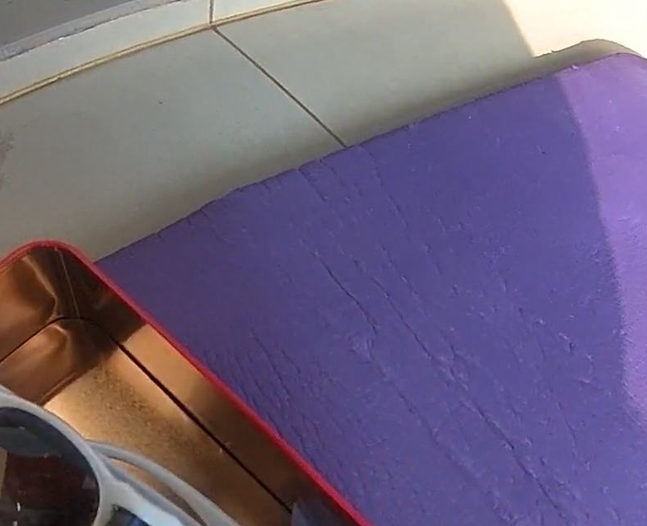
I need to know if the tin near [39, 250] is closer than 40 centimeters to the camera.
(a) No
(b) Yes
(b) Yes

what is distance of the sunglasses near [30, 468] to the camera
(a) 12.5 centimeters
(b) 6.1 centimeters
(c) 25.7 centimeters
(a) 12.5 centimeters

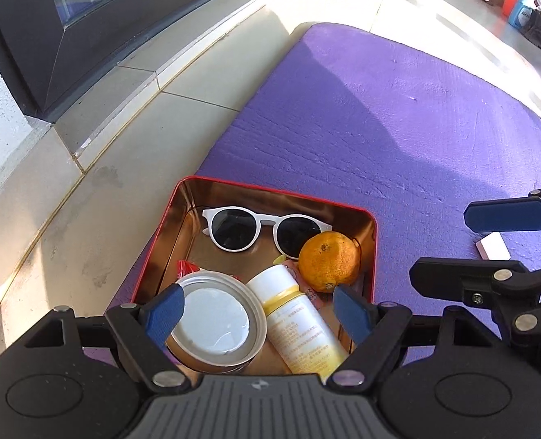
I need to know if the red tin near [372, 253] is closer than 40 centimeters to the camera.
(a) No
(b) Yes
(b) Yes

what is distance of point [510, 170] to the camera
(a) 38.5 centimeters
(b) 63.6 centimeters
(a) 38.5 centimeters

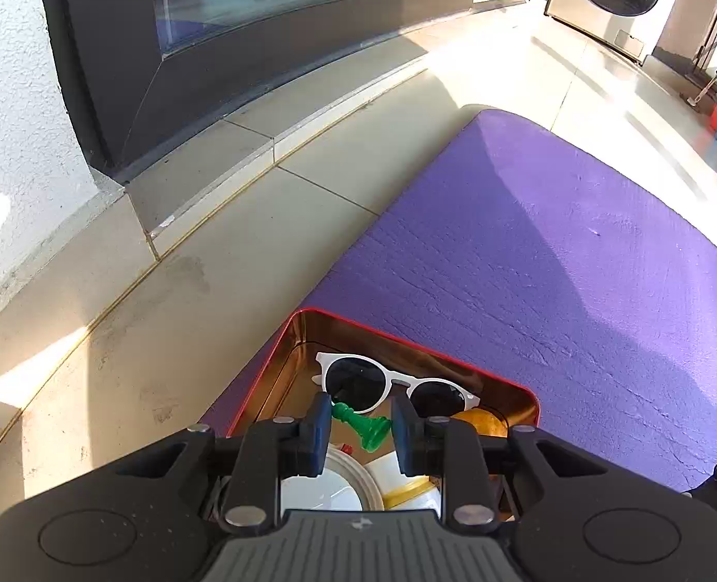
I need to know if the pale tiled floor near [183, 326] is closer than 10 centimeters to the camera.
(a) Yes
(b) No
(b) No

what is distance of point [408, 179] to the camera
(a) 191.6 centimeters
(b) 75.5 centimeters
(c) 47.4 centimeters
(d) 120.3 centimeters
(c) 47.4 centimeters

